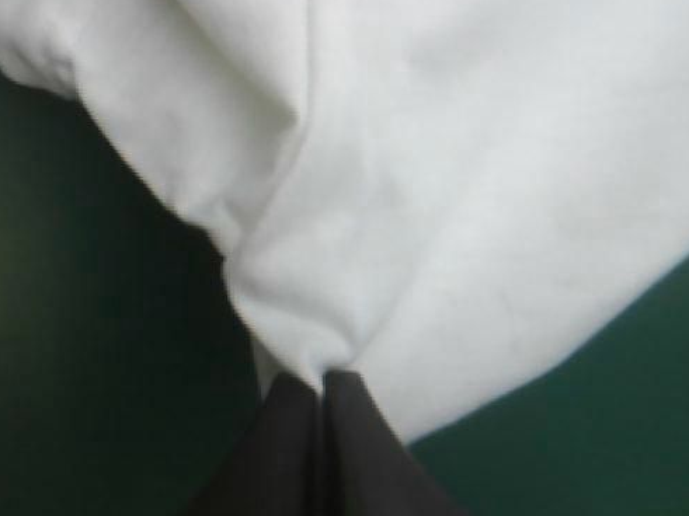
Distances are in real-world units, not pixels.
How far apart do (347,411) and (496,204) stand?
0.057 m

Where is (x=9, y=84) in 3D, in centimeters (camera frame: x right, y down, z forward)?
(-6.7, -3.5, 13.6)

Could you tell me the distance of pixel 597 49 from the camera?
0.139m

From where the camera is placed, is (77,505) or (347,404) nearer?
(347,404)

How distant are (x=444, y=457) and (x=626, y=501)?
5.0cm

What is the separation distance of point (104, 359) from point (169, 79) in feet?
0.220

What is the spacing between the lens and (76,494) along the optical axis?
0.159 meters

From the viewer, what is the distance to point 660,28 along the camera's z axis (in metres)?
0.140

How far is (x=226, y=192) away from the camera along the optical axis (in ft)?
0.394

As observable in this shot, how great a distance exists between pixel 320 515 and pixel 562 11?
103 mm

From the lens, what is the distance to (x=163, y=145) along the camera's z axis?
11.9 centimetres

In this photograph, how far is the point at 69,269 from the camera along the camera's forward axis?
0.479 feet

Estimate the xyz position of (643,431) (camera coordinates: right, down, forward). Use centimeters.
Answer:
(7.4, 4.3, 17.8)

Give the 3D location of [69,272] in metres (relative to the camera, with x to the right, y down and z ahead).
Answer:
(-0.058, 0.003, 0.146)

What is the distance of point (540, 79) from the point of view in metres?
0.137

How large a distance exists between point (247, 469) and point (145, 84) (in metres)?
0.069

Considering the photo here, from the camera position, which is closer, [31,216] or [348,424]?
[348,424]

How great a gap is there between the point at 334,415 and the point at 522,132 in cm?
7.1

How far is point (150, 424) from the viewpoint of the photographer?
15.8 centimetres

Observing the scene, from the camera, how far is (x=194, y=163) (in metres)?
0.119
